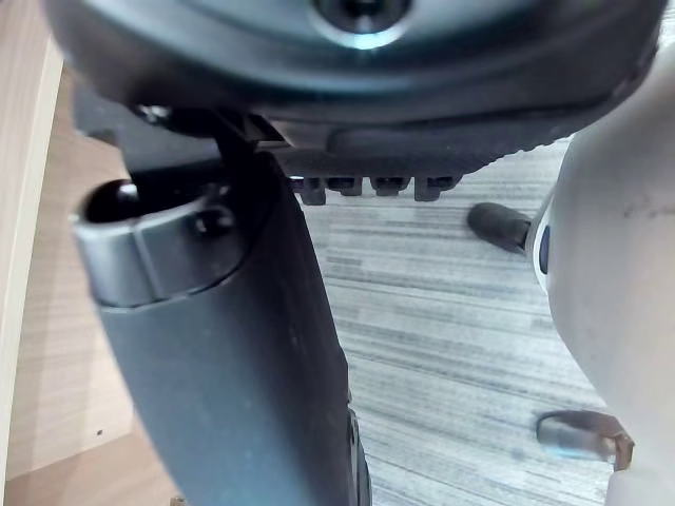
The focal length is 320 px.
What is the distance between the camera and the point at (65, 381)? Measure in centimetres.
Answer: Looks like 52.0 centimetres.
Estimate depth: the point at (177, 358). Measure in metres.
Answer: That's 0.061 metres.
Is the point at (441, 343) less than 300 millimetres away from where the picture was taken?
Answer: No.
